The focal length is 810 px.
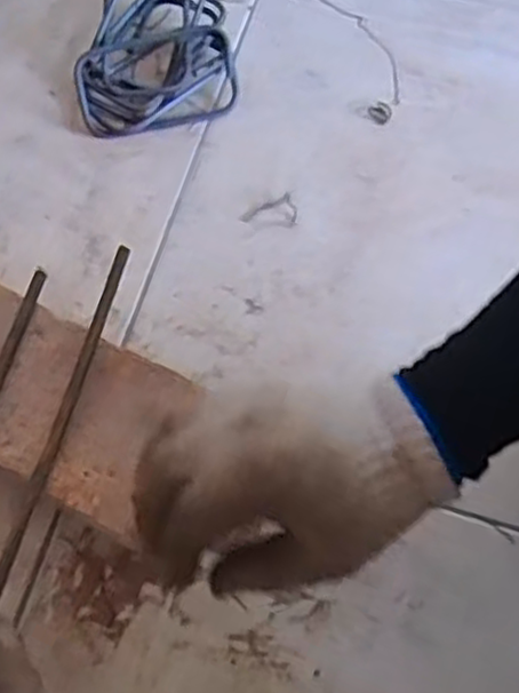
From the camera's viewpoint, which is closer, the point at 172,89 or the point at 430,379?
the point at 430,379

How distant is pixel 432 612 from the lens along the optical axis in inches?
22.22

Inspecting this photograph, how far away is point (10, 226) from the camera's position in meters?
0.664

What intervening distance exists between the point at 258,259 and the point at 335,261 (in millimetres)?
63

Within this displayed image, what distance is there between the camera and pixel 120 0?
0.727m

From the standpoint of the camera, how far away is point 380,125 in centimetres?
72.1

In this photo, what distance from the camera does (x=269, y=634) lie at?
21.76 inches

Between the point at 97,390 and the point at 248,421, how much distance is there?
13.7 cm

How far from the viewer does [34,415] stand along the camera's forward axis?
0.502 m

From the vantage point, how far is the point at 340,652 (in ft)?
1.804

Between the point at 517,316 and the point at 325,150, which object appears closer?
the point at 517,316

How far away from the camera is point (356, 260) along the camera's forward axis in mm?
673

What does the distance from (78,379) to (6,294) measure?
80 mm

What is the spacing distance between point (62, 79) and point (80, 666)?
1.624ft

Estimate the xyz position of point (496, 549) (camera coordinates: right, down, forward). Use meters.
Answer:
(0.156, 0.132, 0.583)

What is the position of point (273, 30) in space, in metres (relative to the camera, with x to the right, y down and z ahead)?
(0.015, -0.307, 0.757)

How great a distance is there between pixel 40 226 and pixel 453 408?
38.7 centimetres

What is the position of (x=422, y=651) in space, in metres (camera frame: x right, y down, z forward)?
(0.100, 0.188, 0.551)

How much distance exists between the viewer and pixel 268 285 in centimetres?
65.6

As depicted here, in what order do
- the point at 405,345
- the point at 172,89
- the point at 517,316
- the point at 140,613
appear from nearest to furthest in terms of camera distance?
1. the point at 517,316
2. the point at 140,613
3. the point at 405,345
4. the point at 172,89

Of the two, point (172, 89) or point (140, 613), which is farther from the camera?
point (172, 89)

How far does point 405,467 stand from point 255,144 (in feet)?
1.299

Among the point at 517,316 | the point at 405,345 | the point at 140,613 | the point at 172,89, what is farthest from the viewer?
the point at 172,89
